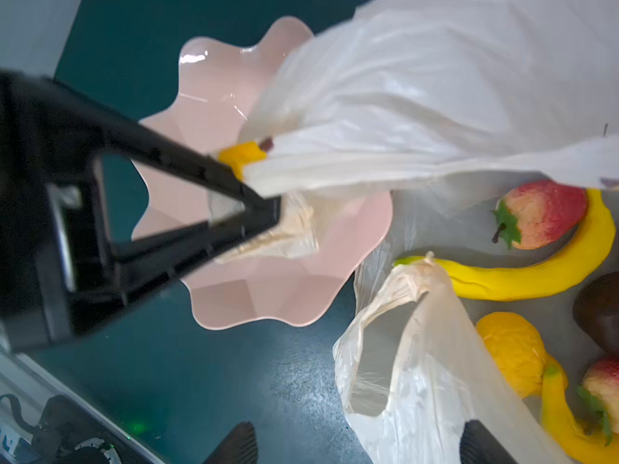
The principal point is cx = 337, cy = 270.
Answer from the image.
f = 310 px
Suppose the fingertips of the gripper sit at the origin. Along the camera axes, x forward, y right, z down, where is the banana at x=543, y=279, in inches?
(7.0, 6.6, -1.6)
